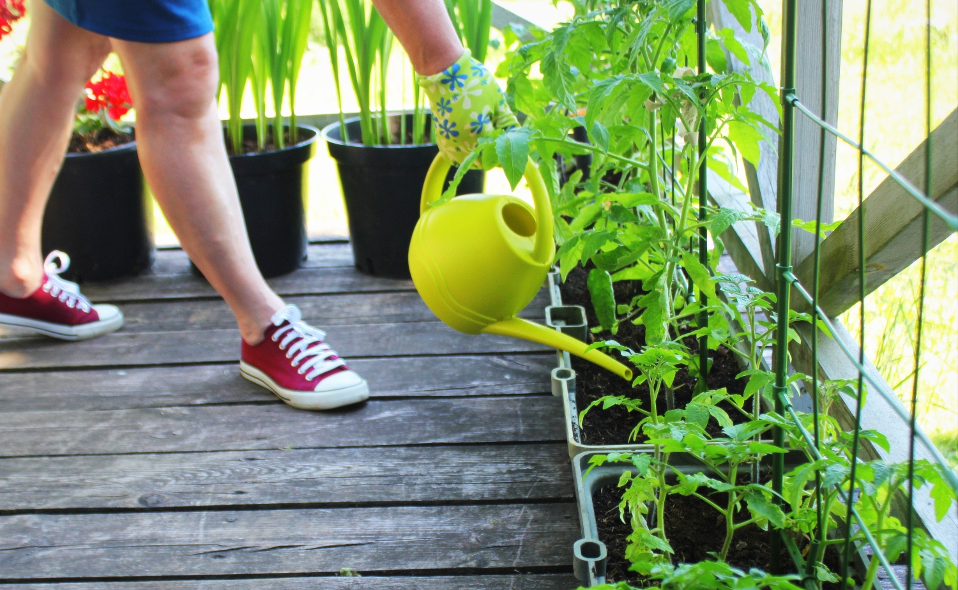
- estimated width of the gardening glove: 0.11 metres
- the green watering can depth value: 1.60 metres
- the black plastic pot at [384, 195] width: 0.35 metres
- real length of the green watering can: 0.42 metres
